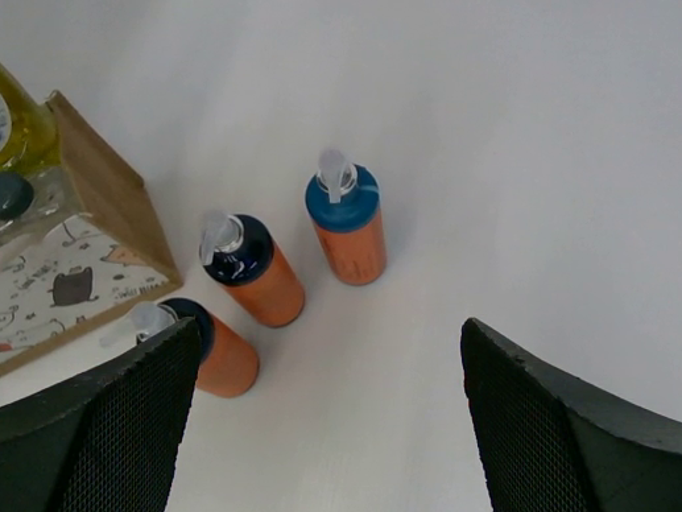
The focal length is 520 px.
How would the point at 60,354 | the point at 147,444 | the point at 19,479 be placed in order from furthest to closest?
the point at 60,354
the point at 147,444
the point at 19,479

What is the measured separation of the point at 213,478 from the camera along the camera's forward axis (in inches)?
17.59

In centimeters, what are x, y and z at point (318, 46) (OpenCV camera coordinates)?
(-2.7, -25.2, 62.0)

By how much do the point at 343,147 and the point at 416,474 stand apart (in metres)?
0.332

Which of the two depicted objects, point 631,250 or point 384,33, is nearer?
point 631,250

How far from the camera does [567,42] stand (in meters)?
0.577

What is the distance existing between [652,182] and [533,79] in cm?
16.5

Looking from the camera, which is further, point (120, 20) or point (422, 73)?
point (120, 20)

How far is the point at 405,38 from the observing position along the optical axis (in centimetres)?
60.8

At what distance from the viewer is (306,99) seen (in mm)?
592

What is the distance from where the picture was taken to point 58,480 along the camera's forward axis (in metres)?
0.073

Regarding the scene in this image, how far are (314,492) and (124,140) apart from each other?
441mm

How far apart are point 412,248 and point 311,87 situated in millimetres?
233

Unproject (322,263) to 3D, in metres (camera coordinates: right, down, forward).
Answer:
(-0.018, 0.007, 0.511)

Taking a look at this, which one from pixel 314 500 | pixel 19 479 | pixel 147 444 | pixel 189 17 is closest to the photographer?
pixel 19 479

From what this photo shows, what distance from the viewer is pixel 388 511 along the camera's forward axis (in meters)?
0.420

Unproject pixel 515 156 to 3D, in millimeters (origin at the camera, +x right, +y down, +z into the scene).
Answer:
(179, -102, 529)

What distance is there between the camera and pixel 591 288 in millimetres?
468

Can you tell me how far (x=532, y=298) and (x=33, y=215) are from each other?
418mm

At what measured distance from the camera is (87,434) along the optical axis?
81 mm

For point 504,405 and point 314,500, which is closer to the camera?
point 504,405

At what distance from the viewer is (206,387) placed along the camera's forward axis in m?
0.408

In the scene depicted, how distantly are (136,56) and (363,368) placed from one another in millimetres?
490
